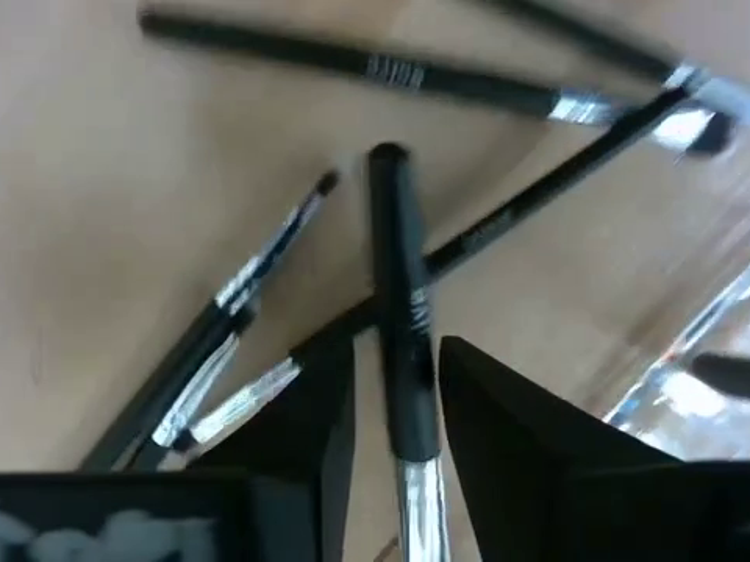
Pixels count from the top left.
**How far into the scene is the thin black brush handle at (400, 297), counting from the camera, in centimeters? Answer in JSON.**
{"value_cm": 10}

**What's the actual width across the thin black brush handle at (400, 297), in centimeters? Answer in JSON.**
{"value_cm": 1}

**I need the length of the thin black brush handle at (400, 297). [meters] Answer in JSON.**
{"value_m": 0.07}

